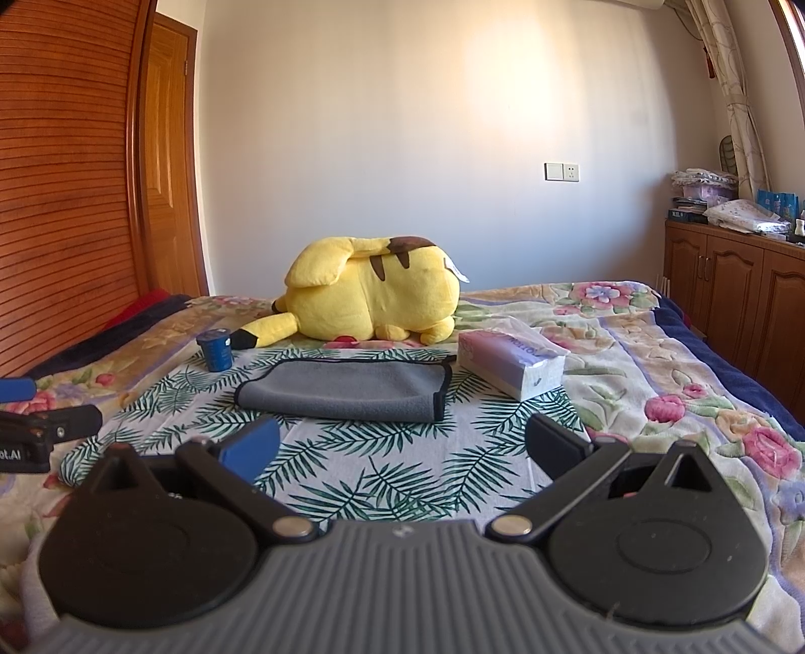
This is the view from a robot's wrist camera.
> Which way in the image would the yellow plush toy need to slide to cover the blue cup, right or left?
left
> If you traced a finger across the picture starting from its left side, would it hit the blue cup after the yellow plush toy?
no
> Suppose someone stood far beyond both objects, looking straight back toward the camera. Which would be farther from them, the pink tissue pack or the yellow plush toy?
the pink tissue pack
